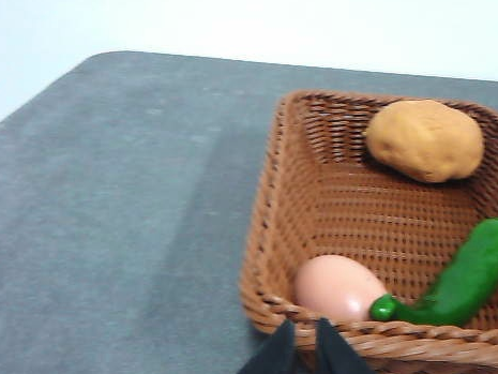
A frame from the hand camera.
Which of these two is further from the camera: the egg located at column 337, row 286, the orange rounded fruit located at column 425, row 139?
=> orange rounded fruit
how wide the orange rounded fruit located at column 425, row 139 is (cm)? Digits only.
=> 6.3
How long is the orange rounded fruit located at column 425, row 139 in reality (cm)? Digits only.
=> 9.2
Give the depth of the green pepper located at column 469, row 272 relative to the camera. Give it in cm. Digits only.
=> 27.6
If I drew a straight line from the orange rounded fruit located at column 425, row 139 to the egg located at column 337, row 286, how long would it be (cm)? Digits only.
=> 17.7
